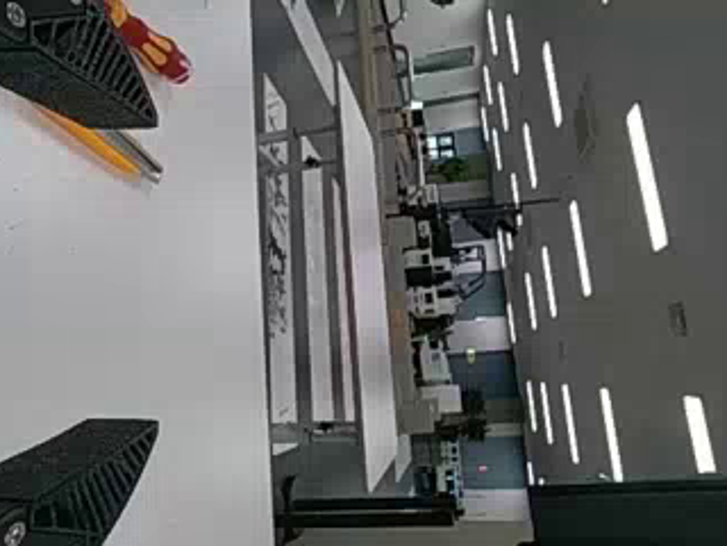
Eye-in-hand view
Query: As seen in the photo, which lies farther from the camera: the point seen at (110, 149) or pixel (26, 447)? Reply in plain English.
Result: The point seen at (110, 149) is more distant.
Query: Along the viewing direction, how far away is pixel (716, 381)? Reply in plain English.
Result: Maybe 3.49 metres.
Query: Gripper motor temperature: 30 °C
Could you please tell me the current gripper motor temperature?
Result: 30 °C.
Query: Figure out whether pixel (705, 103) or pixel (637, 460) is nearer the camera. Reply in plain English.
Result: Pixel (705, 103) is closer.
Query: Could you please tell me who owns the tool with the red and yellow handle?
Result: The photo can't show that.
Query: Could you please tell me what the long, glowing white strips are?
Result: Ceiling lights.
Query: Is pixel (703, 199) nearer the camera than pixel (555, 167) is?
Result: yes
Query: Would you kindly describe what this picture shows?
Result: A sideways view of a large indoor workspace with a white surface and hand tools near black gripper fingers, long white tables beyond, and rows of bright ceiling lights.
